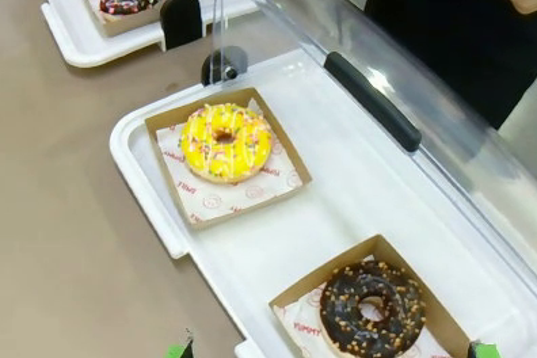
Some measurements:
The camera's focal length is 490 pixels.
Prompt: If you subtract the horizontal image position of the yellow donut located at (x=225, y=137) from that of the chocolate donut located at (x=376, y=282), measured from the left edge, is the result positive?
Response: yes

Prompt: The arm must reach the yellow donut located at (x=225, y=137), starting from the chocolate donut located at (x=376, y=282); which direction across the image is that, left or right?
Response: left

